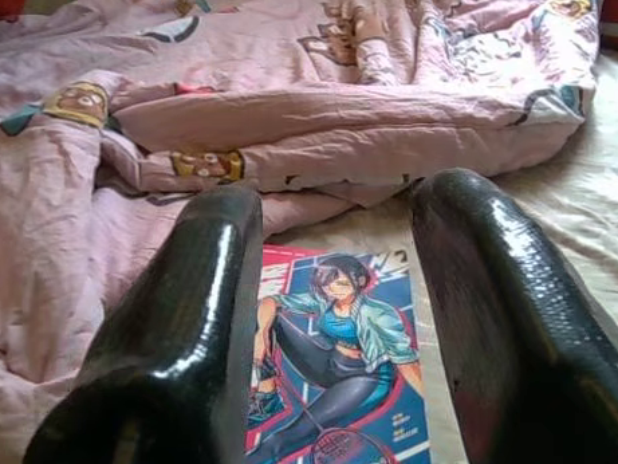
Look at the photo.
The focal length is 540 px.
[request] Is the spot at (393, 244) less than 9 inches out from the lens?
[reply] No
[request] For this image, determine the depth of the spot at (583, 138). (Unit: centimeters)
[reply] 67.6 centimeters
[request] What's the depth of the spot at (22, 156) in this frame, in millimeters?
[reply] 420 millimeters
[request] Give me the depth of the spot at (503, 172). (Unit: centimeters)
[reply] 58.9 centimeters
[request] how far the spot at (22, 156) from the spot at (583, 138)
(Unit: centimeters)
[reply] 63.0 centimeters
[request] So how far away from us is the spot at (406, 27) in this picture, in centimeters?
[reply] 91.1 centimeters
